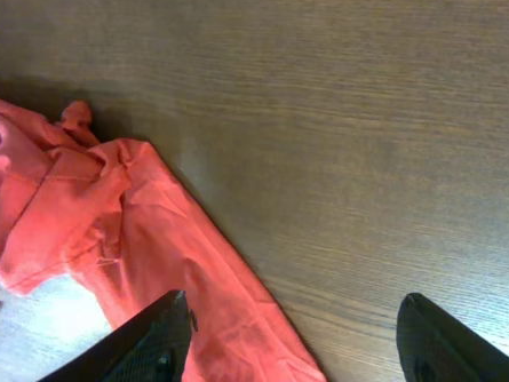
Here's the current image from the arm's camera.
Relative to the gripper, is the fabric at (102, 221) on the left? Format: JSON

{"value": true}

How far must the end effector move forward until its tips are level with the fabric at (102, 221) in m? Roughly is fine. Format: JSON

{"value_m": 0.22}

